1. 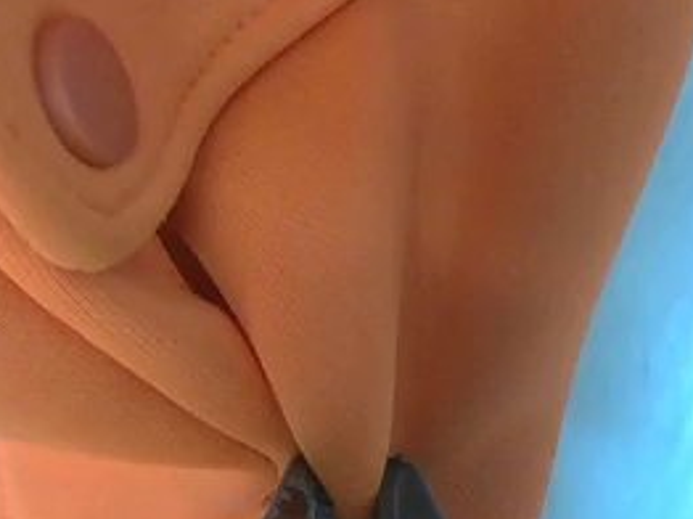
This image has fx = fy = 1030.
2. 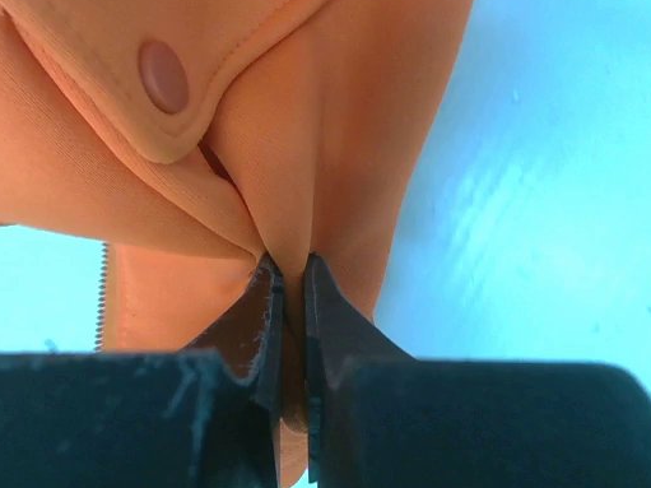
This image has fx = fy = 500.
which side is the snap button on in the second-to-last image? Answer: left
